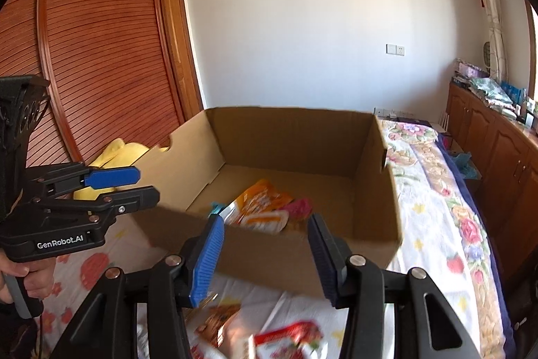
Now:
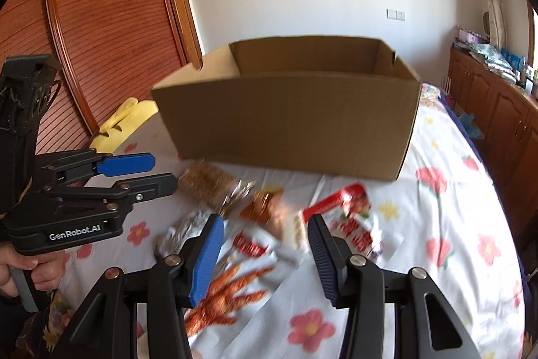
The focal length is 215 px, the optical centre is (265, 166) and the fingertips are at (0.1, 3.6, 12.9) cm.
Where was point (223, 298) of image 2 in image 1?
out of view
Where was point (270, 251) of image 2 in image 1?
out of view
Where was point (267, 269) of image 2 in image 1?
out of view
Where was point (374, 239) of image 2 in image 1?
out of view
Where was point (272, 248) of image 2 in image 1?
out of view
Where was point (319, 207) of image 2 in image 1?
[269, 335]
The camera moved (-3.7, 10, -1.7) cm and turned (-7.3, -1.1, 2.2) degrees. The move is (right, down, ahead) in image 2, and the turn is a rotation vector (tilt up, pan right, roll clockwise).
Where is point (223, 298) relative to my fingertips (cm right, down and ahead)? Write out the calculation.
In image 1: out of view, so can't triangulate
Depth ≈ 13.7 cm
Right of the camera ≈ -3.2 cm
Down from the camera ≈ 9.9 cm
From the fingertips = (right, down, depth) - fingertips = (-3.2, 9.9, 13.7) - (0.1, 3.6, 12.9) = (-3.3, 6.3, 0.8) cm
Would the fingertips close on that exact spot? no
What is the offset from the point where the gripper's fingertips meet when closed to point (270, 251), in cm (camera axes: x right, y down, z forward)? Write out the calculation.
In image 1: out of view, so can't triangulate
Depth ≈ 16.8 cm
Right of the camera ≈ 0.4 cm
Down from the camera ≈ 7.0 cm
From the fingertips = (right, down, depth) - fingertips = (0.4, 7.0, 16.8) - (0.1, 3.6, 12.9) = (0.3, 3.4, 3.9) cm
Would the fingertips close on that exact spot? no
